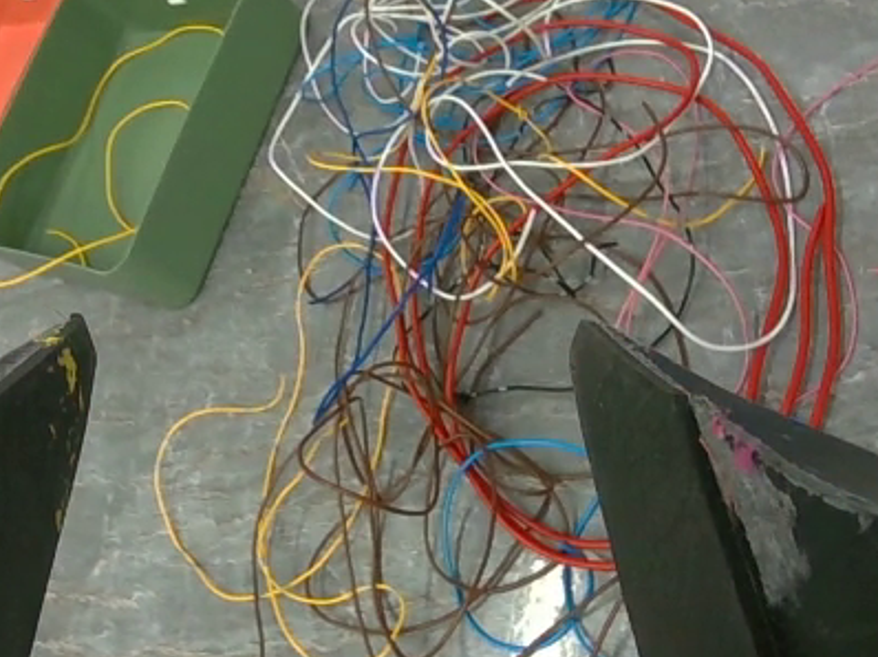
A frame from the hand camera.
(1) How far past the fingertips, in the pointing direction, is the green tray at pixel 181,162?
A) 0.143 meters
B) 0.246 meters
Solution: B) 0.246 meters
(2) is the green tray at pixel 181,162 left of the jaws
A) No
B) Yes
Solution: B) Yes
